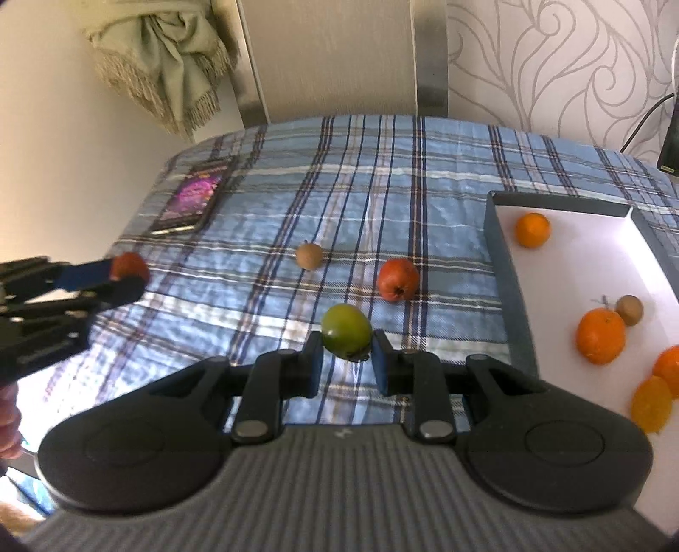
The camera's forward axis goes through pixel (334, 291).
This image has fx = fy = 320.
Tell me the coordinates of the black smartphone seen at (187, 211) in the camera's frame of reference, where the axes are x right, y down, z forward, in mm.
(-195, -61, 354)
